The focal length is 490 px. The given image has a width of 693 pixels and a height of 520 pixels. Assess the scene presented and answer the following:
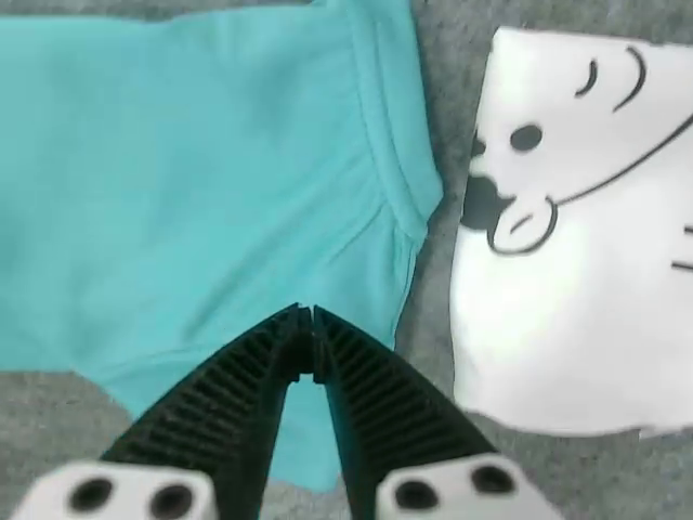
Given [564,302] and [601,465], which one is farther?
[601,465]

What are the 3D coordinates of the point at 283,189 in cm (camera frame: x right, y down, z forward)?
(-2.2, -2.5, 18.9)

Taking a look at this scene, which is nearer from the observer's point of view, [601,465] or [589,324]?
[589,324]

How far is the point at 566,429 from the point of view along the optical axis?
0.193 m

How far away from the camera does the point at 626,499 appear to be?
252 mm

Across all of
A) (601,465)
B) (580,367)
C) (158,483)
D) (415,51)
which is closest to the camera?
(158,483)

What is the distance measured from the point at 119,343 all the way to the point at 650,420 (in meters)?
0.224

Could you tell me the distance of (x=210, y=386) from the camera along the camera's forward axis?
98mm

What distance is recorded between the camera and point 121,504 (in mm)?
70

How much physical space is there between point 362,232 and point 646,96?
102 mm

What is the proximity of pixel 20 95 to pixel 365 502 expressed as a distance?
0.185m

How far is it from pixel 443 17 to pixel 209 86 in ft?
0.278

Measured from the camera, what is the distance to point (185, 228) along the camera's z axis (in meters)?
0.196

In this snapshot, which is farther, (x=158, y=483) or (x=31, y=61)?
(x=31, y=61)

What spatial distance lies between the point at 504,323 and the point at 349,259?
2.58 inches

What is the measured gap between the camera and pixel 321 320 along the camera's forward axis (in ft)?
0.411

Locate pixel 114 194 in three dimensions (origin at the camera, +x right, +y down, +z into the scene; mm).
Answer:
(-89, -24, 194)

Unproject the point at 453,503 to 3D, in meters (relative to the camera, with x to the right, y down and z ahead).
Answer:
(0.016, 0.036, 0.072)

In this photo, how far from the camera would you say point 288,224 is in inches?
7.45

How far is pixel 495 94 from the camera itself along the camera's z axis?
15.9 centimetres

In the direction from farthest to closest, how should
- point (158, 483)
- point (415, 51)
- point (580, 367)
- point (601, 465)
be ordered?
point (601, 465)
point (580, 367)
point (415, 51)
point (158, 483)

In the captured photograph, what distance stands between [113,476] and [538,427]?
0.547ft

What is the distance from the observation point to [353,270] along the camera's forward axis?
188 millimetres
